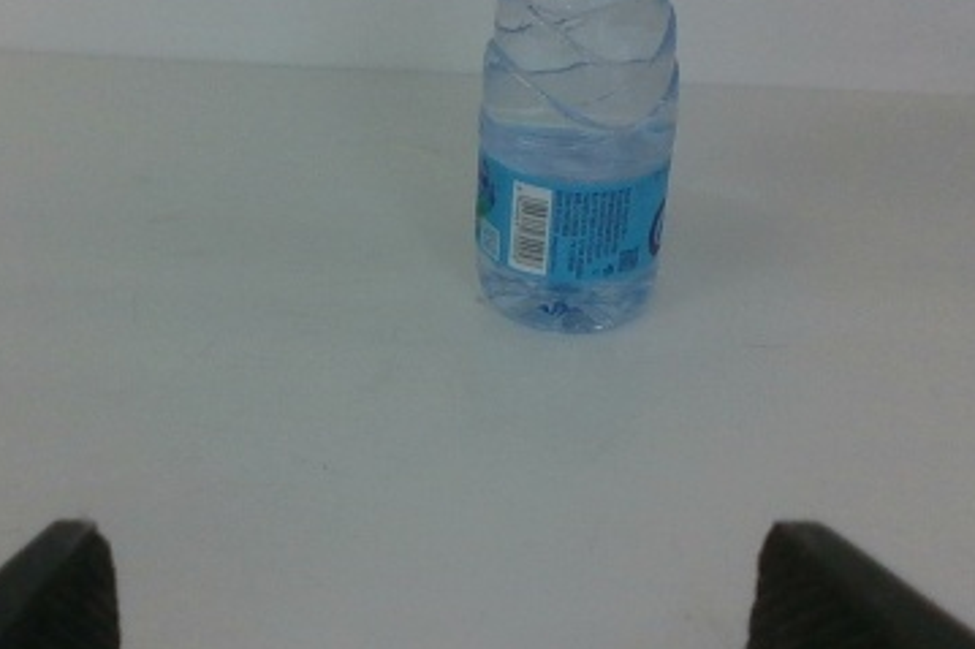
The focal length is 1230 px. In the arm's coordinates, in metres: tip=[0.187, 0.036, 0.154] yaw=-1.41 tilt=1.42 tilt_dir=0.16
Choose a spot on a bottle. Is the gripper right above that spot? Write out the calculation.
Bottle: pixel (577, 80)
Spot straight below the gripper: below the picture
Offset right in the picture ≈ 0.054 m
Offset up in the picture ≈ 0.271 m
Picture right, in the arm's axes = (cos(yaw), sin(yaw)) = (cos(-1.41), sin(-1.41)) = (0.160, -0.987)
Picture up, in the arm's axes = (-sin(yaw), cos(yaw)) = (0.987, 0.160)
Move = offset right × picture right + offset up × picture up = 0.054 × (0.160, -0.987) + 0.271 × (0.987, 0.160) = (0.276, -0.010) m
Goal = tip + move = (0.187, 0.036) + (0.276, -0.010) = (0.463, 0.026) m
Length of the move = √(0.276² + (-0.010)²) = 0.276 m
Lined up (within 0.02 m)? 0.276 ≥ 0.02, so no
